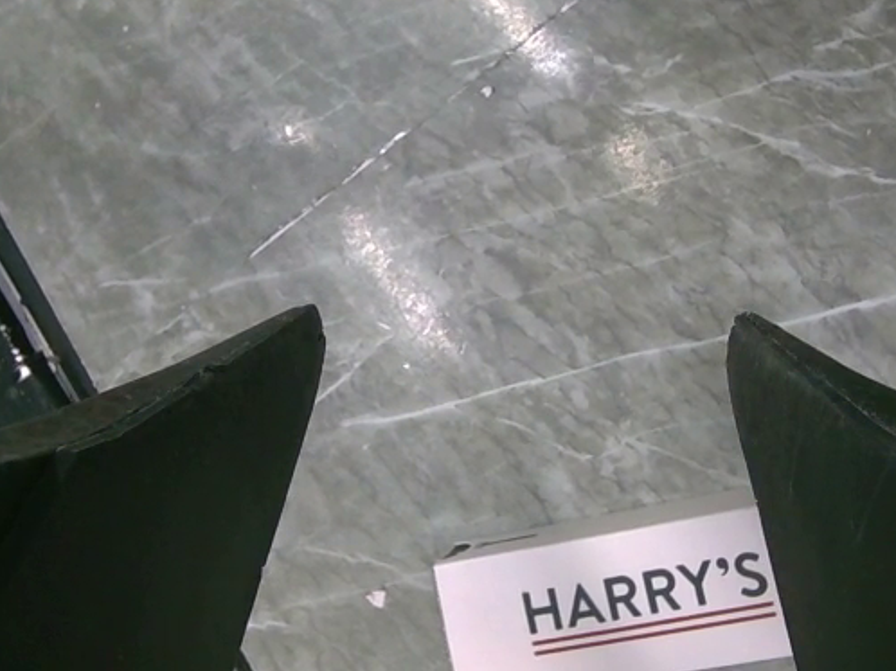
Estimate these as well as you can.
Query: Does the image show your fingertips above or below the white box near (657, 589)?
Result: above
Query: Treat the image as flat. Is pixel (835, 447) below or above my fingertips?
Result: below
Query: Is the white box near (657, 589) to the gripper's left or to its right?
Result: right
